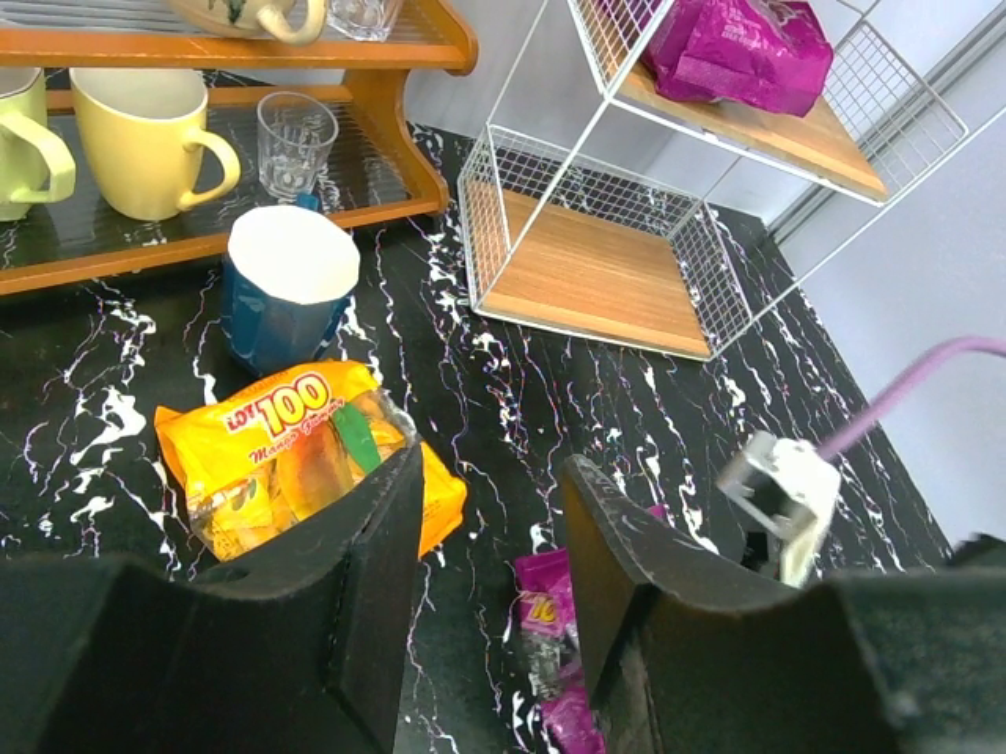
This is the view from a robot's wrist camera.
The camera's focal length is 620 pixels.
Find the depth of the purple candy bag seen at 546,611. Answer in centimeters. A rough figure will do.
The purple candy bag seen at 546,611 sits about 42 cm away.
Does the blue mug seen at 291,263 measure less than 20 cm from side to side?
yes
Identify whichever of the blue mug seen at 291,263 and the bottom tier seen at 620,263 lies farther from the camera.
The bottom tier is more distant.
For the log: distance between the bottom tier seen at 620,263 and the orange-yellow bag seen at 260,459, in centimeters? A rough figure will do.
49 cm
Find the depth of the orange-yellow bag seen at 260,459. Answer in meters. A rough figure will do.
It's roughly 0.38 m from the lens.
